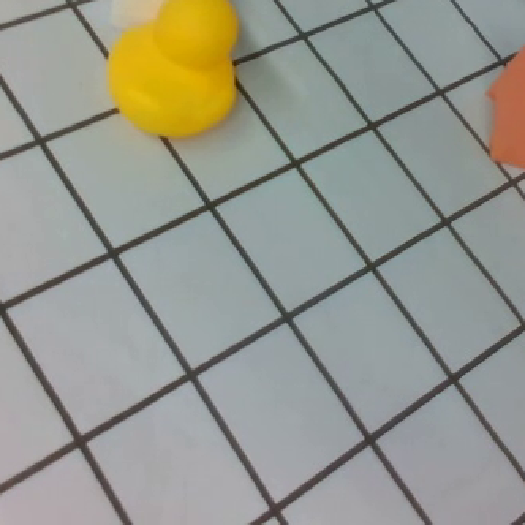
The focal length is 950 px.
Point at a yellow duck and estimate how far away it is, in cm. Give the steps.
Pixel: (169, 65)
Edges: (110, 57), (231, 63)
Span in the image = sqrt((231 - 110)^2 + (63 - 57)^2) = 121 px
Actual span: about 4.3 cm
Depth = focal length * actual span / span in the image = 950 * 4.3 / 121 = 33.8 cm
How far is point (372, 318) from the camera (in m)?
0.335
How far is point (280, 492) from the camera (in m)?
0.297
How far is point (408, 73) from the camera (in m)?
0.398
